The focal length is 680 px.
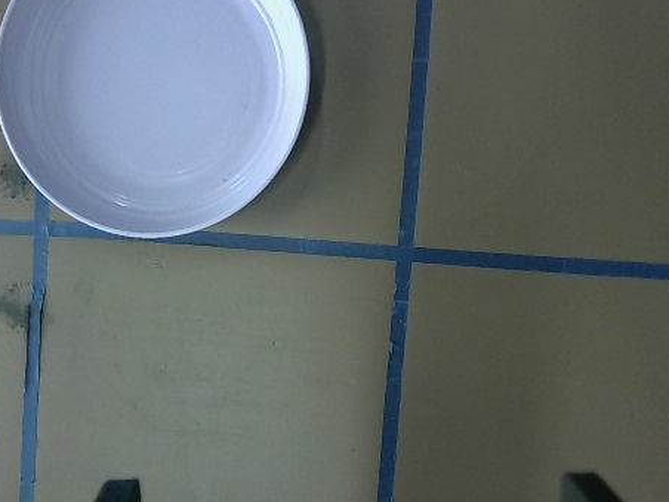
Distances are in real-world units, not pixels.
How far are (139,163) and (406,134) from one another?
17.2 cm

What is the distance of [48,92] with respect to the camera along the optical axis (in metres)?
0.432

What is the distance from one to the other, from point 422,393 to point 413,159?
5.87 inches

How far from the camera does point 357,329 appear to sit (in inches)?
17.41

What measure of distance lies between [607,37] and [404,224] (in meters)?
0.167

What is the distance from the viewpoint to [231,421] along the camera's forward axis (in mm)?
449

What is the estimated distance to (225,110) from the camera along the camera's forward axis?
434 mm

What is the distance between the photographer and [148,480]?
1.490 ft

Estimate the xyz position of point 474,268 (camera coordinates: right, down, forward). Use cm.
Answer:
(8.8, 1.1, 43.7)

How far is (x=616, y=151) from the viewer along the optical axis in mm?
429

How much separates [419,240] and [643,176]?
0.141m

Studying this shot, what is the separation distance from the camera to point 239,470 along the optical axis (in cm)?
45.1

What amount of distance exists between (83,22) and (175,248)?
157mm

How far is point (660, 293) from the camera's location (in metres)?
0.433

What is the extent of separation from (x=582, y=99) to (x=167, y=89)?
0.260 metres

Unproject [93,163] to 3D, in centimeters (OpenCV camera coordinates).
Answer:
(-15.7, -5.7, 43.7)

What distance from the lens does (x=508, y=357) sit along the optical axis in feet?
1.440

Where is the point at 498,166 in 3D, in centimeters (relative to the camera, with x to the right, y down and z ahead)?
(10.2, -5.3, 43.2)
